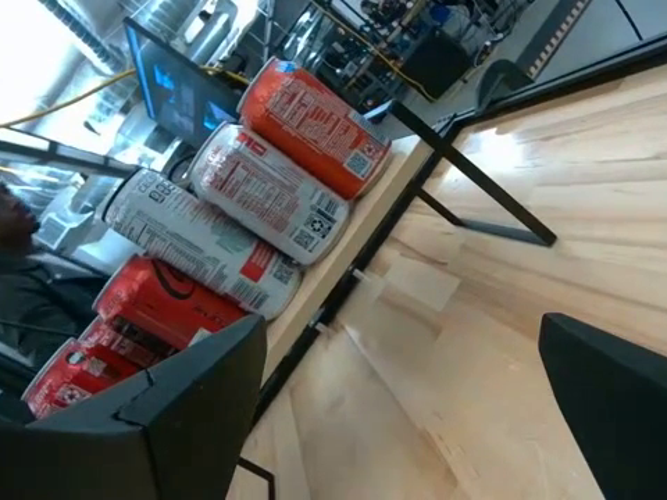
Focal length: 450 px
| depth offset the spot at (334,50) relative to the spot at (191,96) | 2.27 m. |
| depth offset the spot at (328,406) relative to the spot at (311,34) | -2.68 m. |
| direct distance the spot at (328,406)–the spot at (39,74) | 3.57 m. |
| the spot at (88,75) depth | 3.41 m. |
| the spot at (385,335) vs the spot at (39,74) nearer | The spot at (385,335). |
